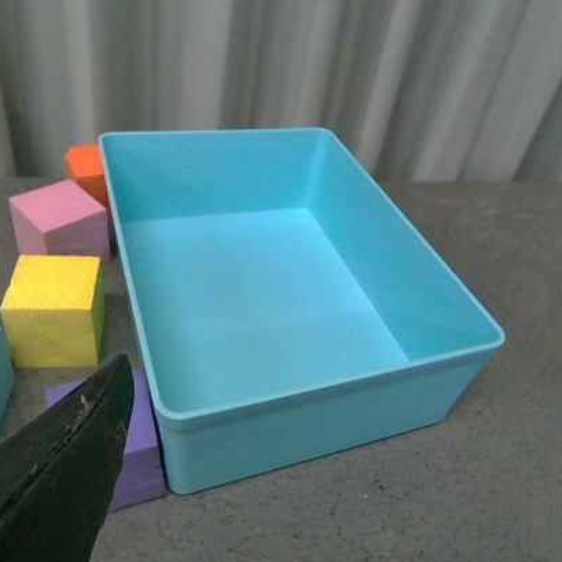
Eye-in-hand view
fingertips to the purple cube at (142, 477), full move in tool frame pls
Report lengths in centimeters. Head 10.5 cm to the left, 21.4 cm down and 13.8 cm forward.
distance from fingertips to the turquoise bin at (307, 330), in centimeters? It measures 39.7 cm.
